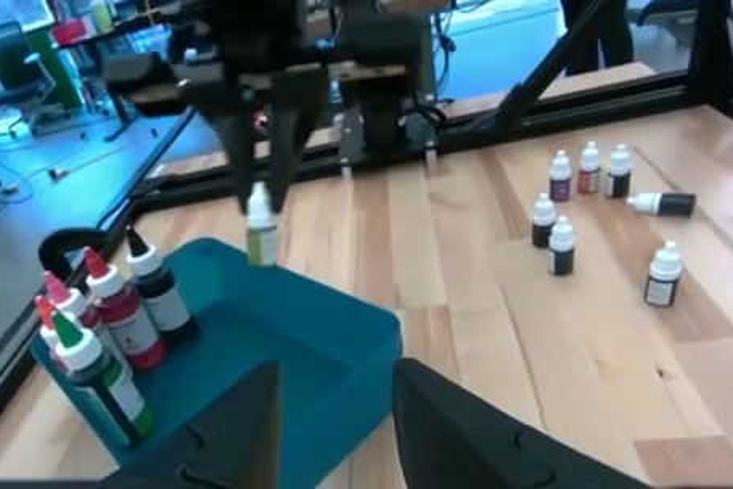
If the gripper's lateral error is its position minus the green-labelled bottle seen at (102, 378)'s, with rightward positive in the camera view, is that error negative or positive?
positive
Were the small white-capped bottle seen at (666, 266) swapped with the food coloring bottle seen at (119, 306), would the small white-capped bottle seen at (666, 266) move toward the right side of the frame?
no
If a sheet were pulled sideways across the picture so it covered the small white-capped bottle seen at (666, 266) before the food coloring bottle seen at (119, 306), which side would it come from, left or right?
right
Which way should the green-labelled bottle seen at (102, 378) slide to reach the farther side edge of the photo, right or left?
right
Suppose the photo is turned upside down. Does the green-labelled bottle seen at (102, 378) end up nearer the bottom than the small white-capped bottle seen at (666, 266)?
no
